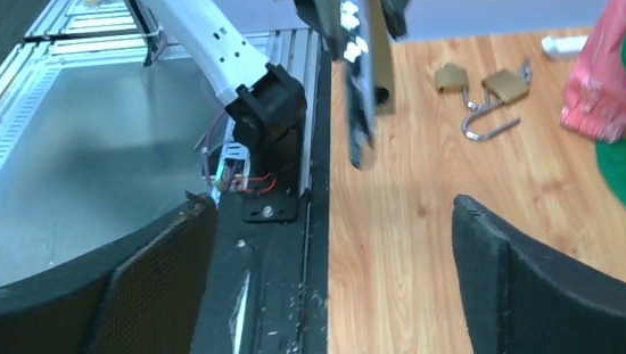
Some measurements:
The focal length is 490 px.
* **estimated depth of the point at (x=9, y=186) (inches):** 29.1
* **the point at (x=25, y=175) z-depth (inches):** 29.4
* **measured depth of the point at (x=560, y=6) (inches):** 31.1
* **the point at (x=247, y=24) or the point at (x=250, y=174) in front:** point at (x=250, y=174)
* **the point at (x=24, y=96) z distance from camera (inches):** 34.3
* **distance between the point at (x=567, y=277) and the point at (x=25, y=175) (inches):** 31.9
